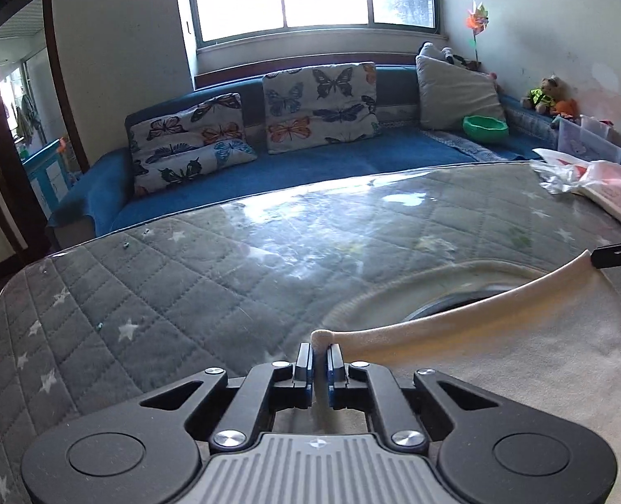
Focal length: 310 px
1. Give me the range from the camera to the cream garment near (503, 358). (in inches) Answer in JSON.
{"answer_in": 6.3}
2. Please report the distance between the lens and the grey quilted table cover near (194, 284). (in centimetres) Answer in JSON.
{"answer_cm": 26.2}
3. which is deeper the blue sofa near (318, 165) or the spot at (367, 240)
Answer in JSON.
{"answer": "blue sofa near (318, 165)"}
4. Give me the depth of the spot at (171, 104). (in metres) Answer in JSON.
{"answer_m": 1.375}
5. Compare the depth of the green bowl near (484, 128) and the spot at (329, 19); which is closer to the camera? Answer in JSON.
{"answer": "green bowl near (484, 128)"}
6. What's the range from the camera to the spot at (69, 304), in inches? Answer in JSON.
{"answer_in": 10.1}
